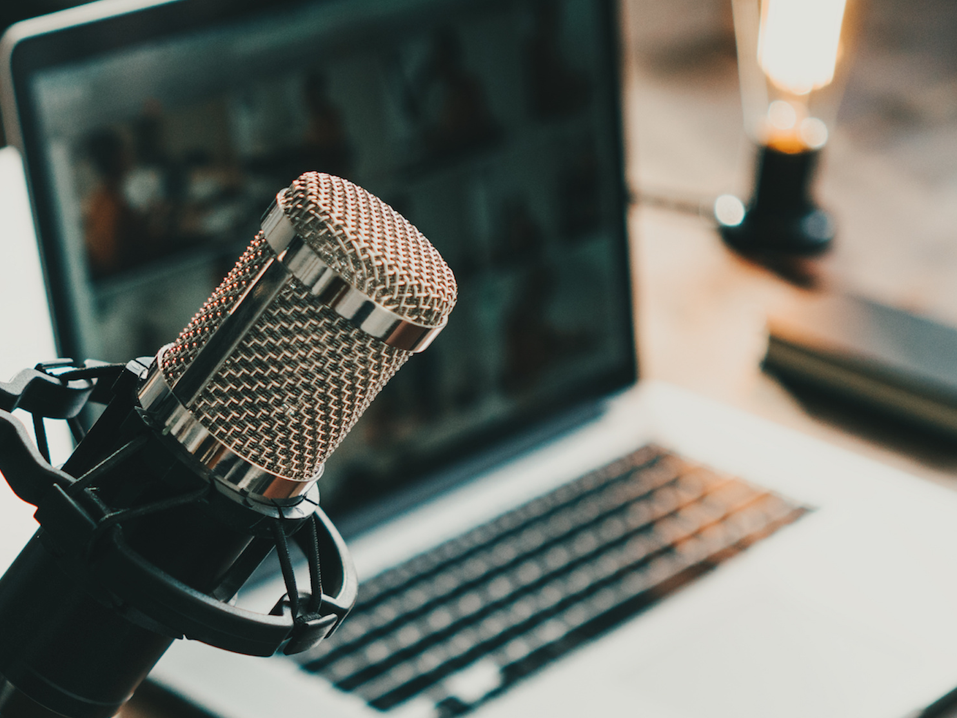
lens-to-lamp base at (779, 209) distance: 108.9 cm
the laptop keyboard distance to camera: 80.7 cm
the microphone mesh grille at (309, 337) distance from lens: 51.8 cm
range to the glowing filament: 111.5 cm
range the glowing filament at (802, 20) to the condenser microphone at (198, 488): 70.7 cm
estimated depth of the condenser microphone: 53.0 cm
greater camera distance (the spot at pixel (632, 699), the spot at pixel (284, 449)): The spot at pixel (632, 699)
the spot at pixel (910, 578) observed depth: 80.3 cm
